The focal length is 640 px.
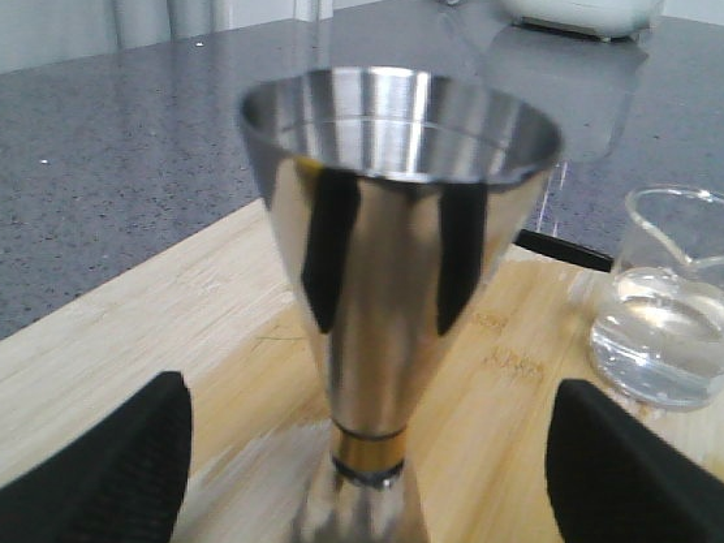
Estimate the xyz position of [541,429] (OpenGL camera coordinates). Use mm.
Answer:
(56, -49, -202)

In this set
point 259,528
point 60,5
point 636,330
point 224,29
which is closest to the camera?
point 259,528

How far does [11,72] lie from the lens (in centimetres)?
49.5

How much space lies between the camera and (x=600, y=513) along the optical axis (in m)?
0.10

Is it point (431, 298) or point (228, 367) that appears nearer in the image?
point (431, 298)

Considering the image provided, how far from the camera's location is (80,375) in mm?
203

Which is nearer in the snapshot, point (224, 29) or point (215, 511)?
point (215, 511)

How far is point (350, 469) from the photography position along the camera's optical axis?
121 mm

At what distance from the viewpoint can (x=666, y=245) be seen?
0.19 metres

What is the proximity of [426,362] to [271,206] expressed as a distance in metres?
0.04

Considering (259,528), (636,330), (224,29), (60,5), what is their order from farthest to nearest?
(224,29) > (60,5) > (636,330) > (259,528)

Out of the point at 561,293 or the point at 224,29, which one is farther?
the point at 224,29

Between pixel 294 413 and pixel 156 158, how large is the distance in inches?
9.61

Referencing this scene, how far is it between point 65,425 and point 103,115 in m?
0.31

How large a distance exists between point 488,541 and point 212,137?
33.0 centimetres

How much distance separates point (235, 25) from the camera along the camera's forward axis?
695mm

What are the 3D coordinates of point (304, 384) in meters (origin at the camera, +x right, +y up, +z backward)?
(-0.019, -0.036, -0.209)

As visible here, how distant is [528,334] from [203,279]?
0.417 ft

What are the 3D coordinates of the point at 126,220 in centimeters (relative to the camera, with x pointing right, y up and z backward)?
(-11.6, 2.5, -32.1)

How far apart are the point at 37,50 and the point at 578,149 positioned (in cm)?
43.7

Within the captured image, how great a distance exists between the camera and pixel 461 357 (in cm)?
22.8

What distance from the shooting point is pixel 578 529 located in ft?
0.34

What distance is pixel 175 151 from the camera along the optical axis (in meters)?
0.40
